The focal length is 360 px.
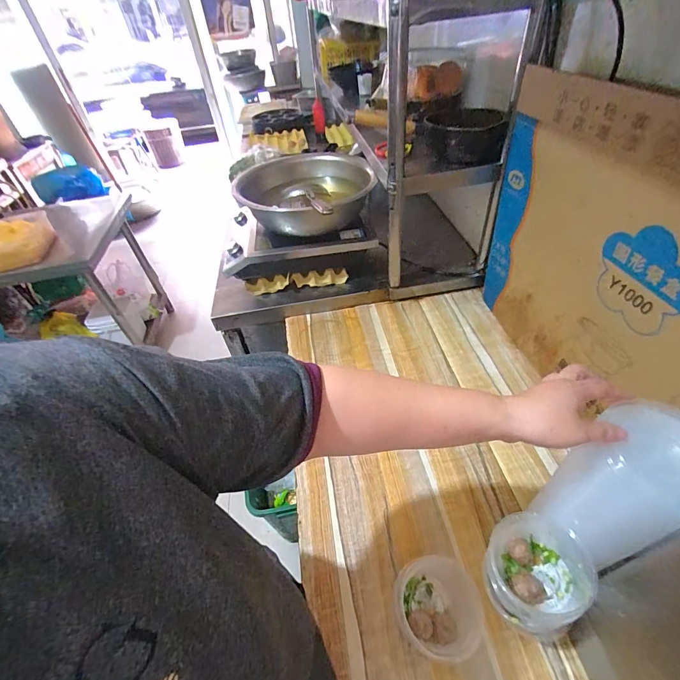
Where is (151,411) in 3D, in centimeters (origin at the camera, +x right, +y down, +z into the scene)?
(-12.0, 4.5, 22.6)

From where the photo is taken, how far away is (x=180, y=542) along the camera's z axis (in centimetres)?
21.6

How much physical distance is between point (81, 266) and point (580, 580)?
1617 mm

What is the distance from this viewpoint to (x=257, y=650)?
0.782 feet

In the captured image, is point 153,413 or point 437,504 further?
point 437,504

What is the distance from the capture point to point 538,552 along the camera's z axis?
1.533 ft

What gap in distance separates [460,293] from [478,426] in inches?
27.08

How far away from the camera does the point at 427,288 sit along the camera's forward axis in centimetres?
96.2

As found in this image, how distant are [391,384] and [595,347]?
1.571 ft

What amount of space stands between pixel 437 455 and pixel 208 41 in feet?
7.161

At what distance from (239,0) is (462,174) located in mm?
1513

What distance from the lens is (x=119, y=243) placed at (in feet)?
7.489

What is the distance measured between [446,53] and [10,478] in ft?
3.394

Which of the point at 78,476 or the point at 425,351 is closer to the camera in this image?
the point at 78,476

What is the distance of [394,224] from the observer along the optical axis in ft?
2.804

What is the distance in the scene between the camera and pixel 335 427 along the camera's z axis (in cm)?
36.1

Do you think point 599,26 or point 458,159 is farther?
point 458,159

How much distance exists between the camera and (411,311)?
3.094ft

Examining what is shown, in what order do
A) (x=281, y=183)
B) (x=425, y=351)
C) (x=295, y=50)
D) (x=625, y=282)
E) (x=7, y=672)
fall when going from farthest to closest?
(x=295, y=50) > (x=281, y=183) > (x=425, y=351) > (x=625, y=282) > (x=7, y=672)

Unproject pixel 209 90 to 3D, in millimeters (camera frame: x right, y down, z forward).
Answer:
(-812, -1555, 2214)

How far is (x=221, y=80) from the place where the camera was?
2005mm

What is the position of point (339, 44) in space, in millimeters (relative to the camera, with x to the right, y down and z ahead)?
(-4, -1112, 1340)

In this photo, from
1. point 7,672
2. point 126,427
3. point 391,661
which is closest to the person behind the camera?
point 7,672
